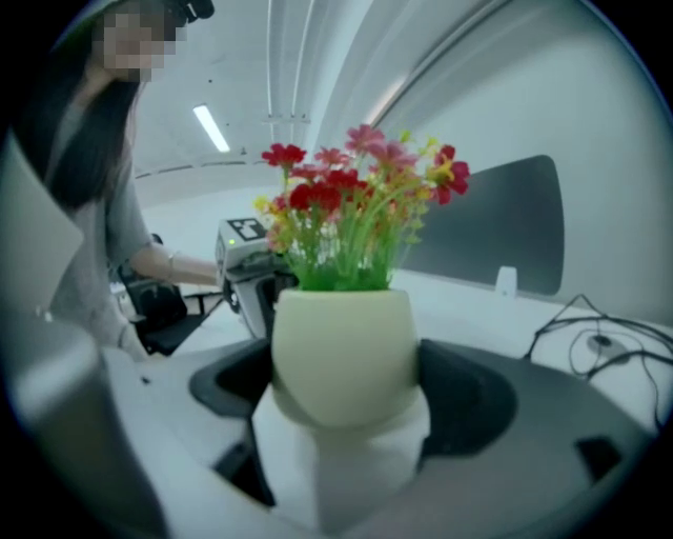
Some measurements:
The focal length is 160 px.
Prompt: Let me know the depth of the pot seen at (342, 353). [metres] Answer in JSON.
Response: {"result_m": 0.066}

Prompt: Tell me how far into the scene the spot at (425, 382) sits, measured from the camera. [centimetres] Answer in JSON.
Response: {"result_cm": 7.6}

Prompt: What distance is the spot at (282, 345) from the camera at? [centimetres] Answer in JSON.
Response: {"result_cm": 7.7}

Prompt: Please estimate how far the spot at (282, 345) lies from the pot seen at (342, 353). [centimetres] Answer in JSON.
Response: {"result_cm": 3.4}

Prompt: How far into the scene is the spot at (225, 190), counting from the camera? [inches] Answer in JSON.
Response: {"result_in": 112.5}

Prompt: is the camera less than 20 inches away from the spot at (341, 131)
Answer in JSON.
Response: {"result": false}

